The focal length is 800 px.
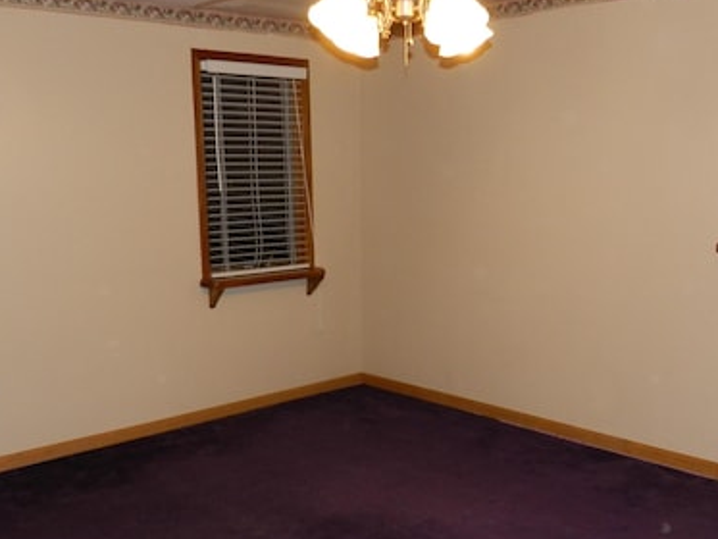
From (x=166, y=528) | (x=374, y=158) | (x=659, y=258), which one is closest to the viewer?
(x=166, y=528)

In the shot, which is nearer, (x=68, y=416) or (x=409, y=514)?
(x=409, y=514)

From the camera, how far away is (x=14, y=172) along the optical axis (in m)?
3.98

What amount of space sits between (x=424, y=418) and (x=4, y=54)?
3.00 metres

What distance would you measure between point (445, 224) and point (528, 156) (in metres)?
0.72

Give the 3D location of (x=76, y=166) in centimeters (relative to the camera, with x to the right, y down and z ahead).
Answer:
(-148, -53, 419)

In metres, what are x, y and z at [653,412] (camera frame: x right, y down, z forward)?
(1.49, 0.73, 4.02)

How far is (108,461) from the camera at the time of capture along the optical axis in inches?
163

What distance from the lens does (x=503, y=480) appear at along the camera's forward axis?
3.82 meters

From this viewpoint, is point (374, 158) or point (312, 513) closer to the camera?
point (312, 513)

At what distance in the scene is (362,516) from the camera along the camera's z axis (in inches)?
135

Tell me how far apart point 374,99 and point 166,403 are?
236 cm

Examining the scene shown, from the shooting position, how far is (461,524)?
11.0 ft

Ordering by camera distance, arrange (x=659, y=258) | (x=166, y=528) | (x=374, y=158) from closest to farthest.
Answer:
(x=166, y=528) → (x=659, y=258) → (x=374, y=158)

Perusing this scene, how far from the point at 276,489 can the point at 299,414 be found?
1177 mm

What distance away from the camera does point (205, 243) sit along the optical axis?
470cm

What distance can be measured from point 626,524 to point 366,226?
275cm

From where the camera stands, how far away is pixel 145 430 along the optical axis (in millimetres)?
4543

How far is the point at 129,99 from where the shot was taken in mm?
4352

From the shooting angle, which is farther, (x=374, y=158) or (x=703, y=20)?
(x=374, y=158)

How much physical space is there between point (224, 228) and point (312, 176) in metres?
0.71

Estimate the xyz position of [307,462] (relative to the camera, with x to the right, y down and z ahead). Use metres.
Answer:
(-0.27, 1.01, 4.10)

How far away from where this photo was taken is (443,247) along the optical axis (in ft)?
16.3
